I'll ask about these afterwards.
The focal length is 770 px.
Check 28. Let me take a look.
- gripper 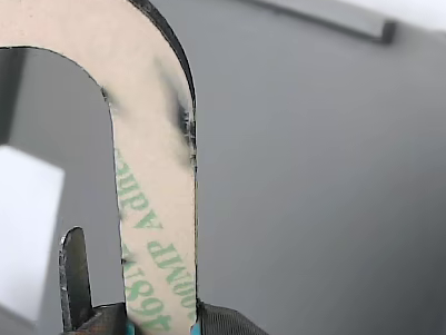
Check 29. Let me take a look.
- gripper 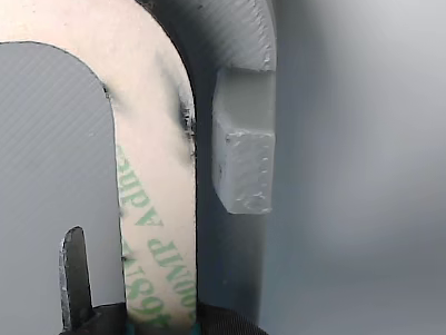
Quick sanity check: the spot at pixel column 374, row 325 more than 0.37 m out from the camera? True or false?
false
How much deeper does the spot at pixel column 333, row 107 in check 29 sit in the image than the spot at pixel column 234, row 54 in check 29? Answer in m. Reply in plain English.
0.054 m farther.
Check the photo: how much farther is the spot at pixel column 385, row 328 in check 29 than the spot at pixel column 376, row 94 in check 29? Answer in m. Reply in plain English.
The spot at pixel column 385, row 328 in check 29 is farther by 0.033 m.
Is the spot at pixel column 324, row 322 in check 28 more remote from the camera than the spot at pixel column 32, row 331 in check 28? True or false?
false
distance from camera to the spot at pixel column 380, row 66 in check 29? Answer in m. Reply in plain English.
Approximately 0.163 m.
